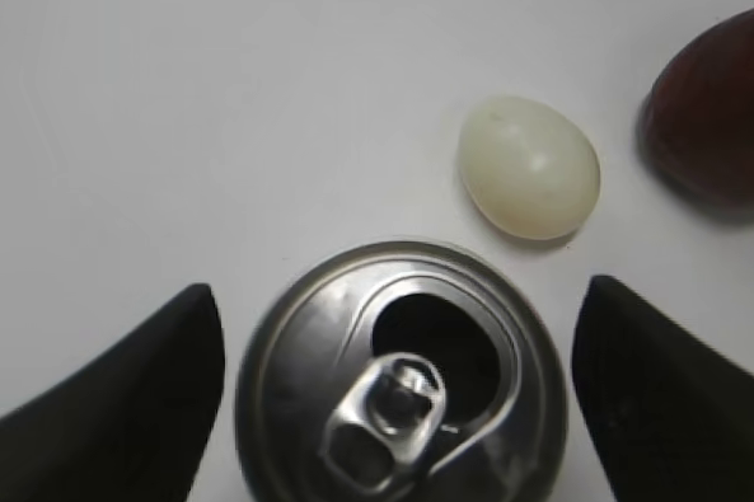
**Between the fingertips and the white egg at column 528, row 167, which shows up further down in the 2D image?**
In the 2D image, the fingertips appear further down.

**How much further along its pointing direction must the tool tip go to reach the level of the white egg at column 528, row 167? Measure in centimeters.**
I'd say 7.5cm.

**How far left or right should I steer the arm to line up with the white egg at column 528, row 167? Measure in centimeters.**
Best guess: 4.0cm right.

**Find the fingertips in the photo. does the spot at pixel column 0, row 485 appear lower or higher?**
The spot at pixel column 0, row 485 is lower in the photo.

